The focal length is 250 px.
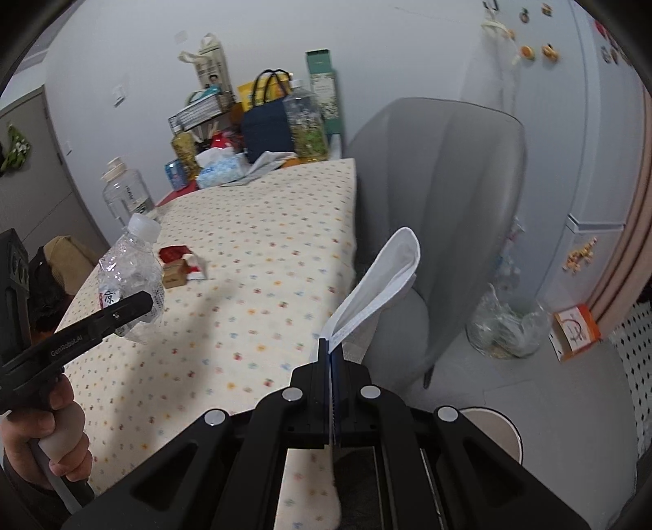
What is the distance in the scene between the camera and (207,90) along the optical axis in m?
0.681

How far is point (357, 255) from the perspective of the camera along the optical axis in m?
0.723

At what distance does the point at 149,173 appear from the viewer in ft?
3.371

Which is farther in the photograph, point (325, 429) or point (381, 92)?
point (381, 92)

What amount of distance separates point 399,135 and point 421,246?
0.887ft

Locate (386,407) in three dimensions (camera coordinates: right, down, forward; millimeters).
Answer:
(19, 40, 69)

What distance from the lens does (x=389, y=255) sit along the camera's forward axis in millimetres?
118

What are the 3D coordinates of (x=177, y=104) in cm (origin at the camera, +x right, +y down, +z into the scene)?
(-68.4, -80.1, 78.1)

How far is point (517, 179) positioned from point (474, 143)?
12.3cm

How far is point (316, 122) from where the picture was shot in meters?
0.533

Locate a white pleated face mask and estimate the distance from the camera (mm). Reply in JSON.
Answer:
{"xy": [383, 277], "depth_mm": 118}

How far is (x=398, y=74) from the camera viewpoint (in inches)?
27.32

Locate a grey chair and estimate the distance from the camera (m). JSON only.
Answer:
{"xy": [452, 196], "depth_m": 0.418}

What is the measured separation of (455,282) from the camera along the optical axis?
409 millimetres

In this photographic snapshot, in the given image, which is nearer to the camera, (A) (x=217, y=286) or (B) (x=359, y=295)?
(B) (x=359, y=295)

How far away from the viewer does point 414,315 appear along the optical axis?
1.859ft

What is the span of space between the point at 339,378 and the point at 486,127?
0.459 m

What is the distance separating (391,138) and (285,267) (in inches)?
17.25

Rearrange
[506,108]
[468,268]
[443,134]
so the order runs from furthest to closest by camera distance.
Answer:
[506,108] > [443,134] > [468,268]
